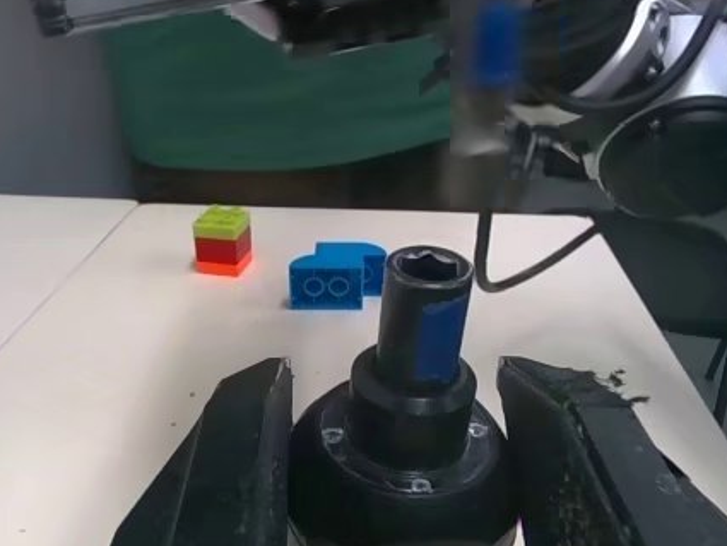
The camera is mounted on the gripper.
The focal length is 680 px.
Quick one: depth of pixel (x=93, y=377), in millimeters?
Answer:
368 mm from the camera.
What is the distance between the camera and pixel (x=396, y=502), in millimeters?
Answer:
It's roughly 76 mm from the lens.
How much distance separates the camera from pixel (x=649, y=142), in millimeters?
Answer:
283 mm.
Please give distance of pixel (x=650, y=452) from pixel (x=532, y=125). Give it in millimeters.
Answer:
About 247 mm, straight-line.
